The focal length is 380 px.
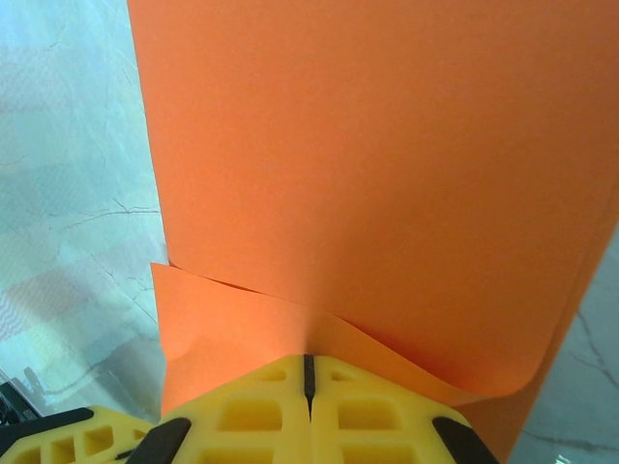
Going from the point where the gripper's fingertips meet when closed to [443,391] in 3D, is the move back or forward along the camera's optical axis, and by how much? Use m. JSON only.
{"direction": "back", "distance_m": 0.021}

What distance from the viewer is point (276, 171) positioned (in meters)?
0.078

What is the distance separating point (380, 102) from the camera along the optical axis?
0.060 meters

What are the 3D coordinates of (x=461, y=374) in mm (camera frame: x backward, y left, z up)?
(-69, -29, -26)

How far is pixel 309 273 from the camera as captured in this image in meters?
0.083

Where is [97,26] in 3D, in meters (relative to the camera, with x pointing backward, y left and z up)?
(-0.097, 0.054, 0.053)

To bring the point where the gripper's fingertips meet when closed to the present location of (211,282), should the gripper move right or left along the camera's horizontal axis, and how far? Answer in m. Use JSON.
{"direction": "left", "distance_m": 0.027}

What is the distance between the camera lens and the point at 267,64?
0.228ft

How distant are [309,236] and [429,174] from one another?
0.094ft

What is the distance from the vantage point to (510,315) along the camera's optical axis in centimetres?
6.0

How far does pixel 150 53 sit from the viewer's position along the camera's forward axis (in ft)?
0.288

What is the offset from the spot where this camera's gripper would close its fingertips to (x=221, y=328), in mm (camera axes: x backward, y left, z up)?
(-14, 25, 8)

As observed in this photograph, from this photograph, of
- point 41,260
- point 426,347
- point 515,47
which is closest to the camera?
point 515,47

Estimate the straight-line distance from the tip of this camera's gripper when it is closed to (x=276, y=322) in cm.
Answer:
1.6

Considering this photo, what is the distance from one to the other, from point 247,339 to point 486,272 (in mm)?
65

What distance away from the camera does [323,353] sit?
0.290ft

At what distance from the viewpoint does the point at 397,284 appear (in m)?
0.071

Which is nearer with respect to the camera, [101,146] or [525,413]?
[525,413]

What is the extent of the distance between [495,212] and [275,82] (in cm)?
4.4

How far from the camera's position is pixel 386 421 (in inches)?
2.78

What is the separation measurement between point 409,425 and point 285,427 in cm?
2.0

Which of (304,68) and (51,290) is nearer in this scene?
(304,68)

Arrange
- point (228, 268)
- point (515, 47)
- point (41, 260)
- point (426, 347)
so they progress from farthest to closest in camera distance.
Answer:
1. point (41, 260)
2. point (228, 268)
3. point (426, 347)
4. point (515, 47)

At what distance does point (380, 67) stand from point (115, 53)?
0.075m

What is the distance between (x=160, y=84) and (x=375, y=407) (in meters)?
0.085

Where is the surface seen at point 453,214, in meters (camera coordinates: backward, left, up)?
(-0.060, -0.024, 0.003)

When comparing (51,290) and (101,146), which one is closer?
(101,146)
